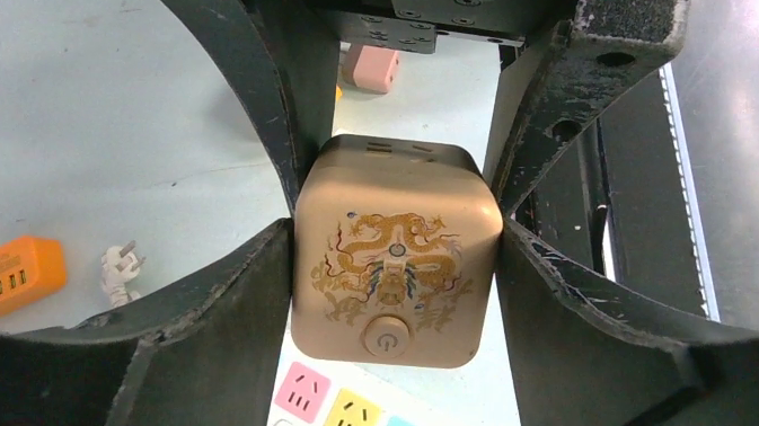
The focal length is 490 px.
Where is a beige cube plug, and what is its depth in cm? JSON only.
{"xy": [397, 224], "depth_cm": 13.1}
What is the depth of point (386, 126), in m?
0.45
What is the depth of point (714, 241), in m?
0.38
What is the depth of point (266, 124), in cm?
14.4
